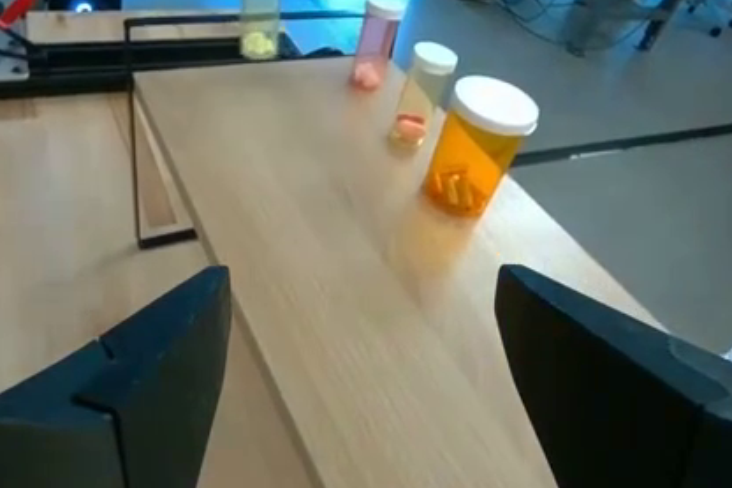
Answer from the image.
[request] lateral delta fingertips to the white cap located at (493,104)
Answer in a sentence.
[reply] The left/right displacement of the white cap located at (493,104) relative to the tool tip is 2.9in to the right.
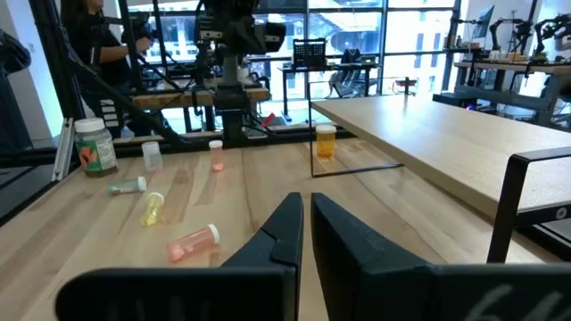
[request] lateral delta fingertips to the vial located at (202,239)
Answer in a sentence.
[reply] The left/right displacement of the vial located at (202,239) relative to the tool tip is 4.5in to the left.
